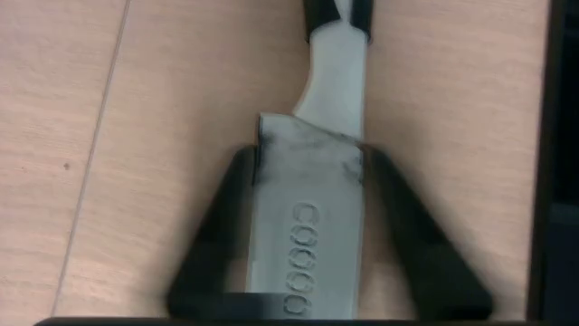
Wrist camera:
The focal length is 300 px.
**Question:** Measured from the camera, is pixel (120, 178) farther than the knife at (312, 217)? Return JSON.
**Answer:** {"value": true}

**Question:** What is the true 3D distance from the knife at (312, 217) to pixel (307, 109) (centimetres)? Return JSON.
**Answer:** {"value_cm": 4.6}

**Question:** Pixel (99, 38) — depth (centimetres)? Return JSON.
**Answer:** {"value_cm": 15.6}

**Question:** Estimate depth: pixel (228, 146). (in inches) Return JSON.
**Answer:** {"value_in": 5.9}

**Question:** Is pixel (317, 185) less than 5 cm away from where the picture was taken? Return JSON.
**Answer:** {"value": false}

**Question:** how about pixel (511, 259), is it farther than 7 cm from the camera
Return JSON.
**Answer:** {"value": true}

